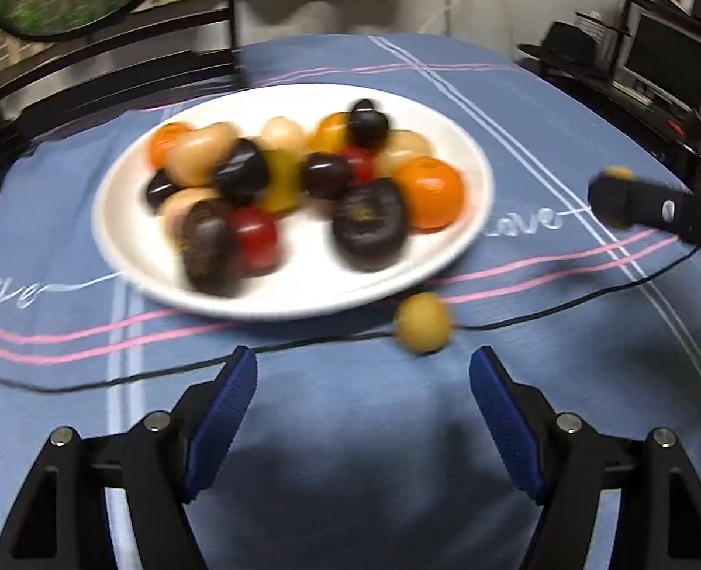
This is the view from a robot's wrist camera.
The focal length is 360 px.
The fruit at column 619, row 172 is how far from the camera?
Roughly 11.1 cm.
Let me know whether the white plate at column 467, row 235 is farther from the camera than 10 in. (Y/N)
N
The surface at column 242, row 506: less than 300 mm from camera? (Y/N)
Y
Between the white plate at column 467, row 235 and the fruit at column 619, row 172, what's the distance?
Around 7.9 cm.
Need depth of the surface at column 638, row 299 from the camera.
17.5 cm from the camera.
